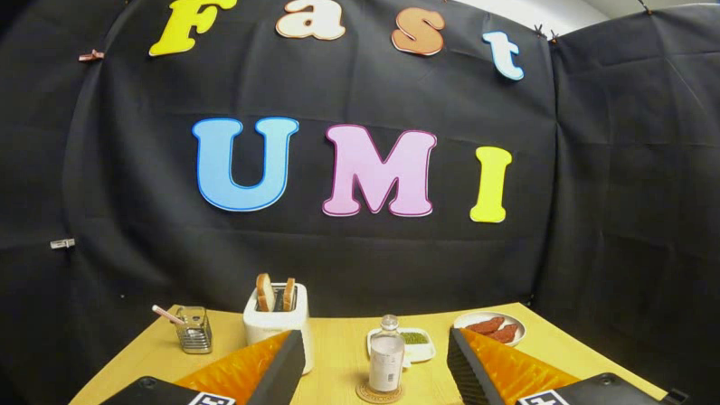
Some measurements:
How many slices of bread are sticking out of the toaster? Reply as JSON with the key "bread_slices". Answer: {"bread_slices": 2}
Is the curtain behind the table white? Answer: No, it's black.
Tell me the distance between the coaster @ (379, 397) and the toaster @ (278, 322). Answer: 24.6 cm
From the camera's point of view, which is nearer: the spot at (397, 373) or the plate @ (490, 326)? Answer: the spot at (397, 373)
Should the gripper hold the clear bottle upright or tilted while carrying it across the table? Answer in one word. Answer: Upright
